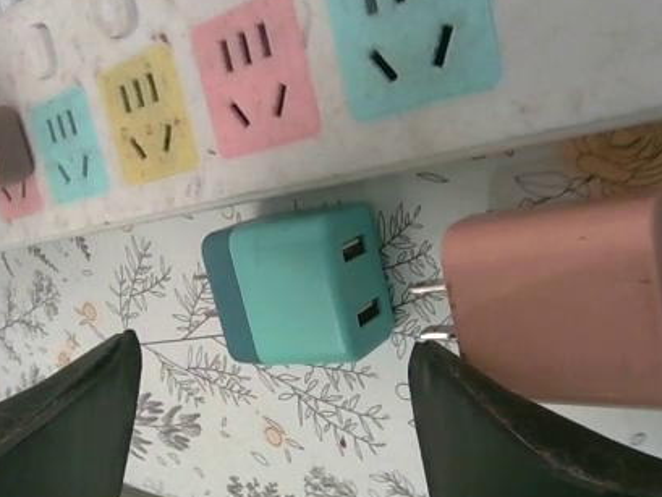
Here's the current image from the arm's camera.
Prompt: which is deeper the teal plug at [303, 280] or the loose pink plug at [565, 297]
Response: teal plug

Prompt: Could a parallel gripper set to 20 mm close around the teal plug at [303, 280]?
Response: no

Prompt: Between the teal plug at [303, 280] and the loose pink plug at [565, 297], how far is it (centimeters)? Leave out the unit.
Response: 6.5

